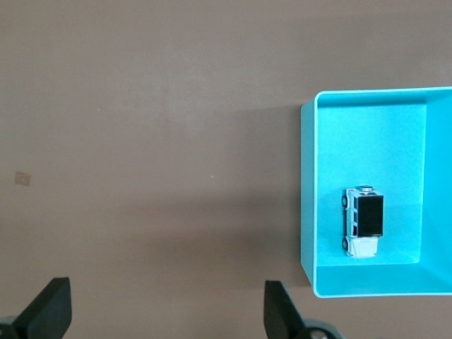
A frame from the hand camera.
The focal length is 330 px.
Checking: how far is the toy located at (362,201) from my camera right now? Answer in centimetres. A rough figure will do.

55 centimetres

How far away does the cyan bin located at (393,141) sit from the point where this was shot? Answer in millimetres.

588 millimetres

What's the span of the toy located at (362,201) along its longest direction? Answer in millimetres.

128 millimetres

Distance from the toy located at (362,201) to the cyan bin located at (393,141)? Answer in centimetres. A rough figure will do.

14 centimetres

